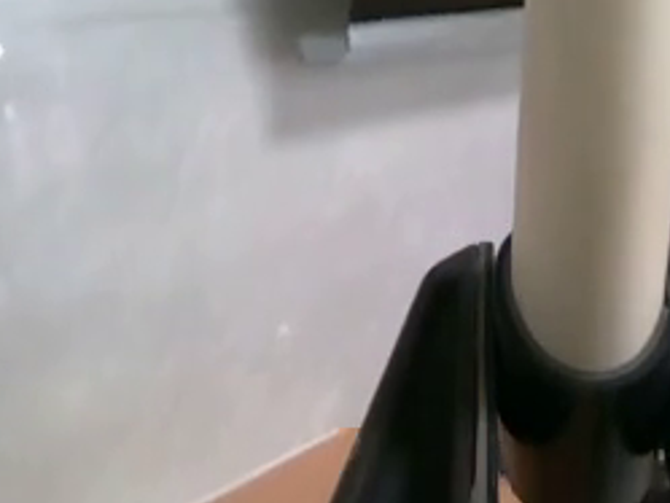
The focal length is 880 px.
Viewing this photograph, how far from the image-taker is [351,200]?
851mm

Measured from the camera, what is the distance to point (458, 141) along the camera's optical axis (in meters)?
0.899

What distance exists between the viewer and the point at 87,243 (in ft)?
2.299

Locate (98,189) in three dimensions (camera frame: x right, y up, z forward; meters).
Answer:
(-0.168, 0.044, 0.696)

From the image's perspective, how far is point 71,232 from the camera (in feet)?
2.262

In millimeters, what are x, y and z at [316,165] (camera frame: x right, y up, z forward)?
(-13, 76, 816)

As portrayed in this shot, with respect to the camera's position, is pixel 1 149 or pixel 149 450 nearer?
pixel 1 149

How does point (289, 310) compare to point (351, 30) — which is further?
point (289, 310)

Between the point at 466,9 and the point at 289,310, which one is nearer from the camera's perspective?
the point at 466,9

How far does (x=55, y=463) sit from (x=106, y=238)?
0.597ft

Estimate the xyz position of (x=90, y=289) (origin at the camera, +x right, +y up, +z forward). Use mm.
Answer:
(-179, -30, 709)

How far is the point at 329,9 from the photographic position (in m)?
0.759

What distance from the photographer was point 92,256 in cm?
70.5

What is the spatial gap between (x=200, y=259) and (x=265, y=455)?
21.3 cm

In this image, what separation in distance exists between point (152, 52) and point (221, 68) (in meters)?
0.060

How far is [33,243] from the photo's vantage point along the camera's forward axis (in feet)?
2.208

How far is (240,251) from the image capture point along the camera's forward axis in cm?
78.9

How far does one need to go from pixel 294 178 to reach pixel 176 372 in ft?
0.643

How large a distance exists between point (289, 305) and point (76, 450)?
0.220 meters

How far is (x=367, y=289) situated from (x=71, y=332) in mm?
295

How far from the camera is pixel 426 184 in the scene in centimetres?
89.6
